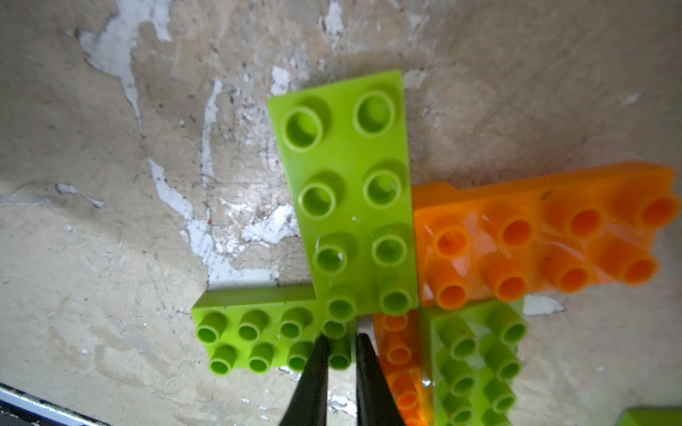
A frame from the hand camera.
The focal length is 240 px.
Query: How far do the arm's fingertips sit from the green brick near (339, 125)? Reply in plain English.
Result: approx 8.0 cm
